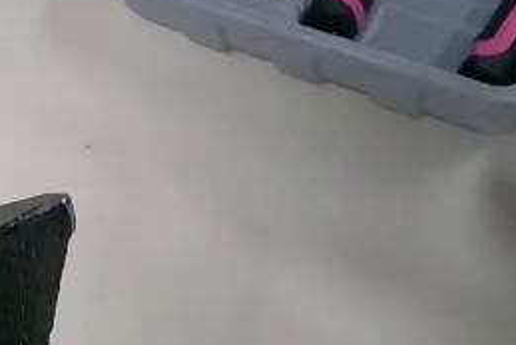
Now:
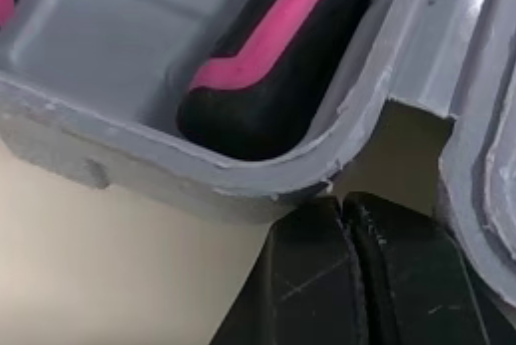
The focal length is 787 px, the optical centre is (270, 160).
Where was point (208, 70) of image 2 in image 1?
[476, 47]
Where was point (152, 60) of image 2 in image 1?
[433, 46]
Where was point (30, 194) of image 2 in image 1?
[367, 117]
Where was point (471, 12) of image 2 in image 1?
out of view
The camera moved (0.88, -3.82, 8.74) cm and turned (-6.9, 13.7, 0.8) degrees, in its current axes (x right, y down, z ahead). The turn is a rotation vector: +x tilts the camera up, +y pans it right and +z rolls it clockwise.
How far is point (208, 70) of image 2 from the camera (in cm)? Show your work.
In image 1: (476, 47)
Lens distortion: small
Without the rotation = (476, 47) rotated by (6.9, -13.7, -0.8) degrees = (283, -48)
Parallax in y = -48 - 70 = -118 px
Pixels from centre = -48 - 160 = -208 px
Depth = (focal length * move down - pixels from centre * move ahead) / parallax = (787 * (-3.82) - (-208) * 8.74) / (-118) = (-3006.34 - (-1817.92)) / (-118) = -1188.42 / (-118) = 10.1 cm
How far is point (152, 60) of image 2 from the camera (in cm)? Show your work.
In image 1: (433, 46)
Lens distortion: small
Without the rotation = (433, 46) rotated by (6.9, -13.7, -0.8) degrees = (242, -51)
Parallax in y = -51 - 60 = -111 px
Pixels from centre = -51 - 160 = -211 px
Depth = (focal length * move down - pixels from centre * move ahead) / parallax = (787 * (-3.82) - (-211) * 8.74) / (-111) = (-3006.34 - (-1844.14)) / (-111) = -1162.2 / (-111) = 10.5 cm
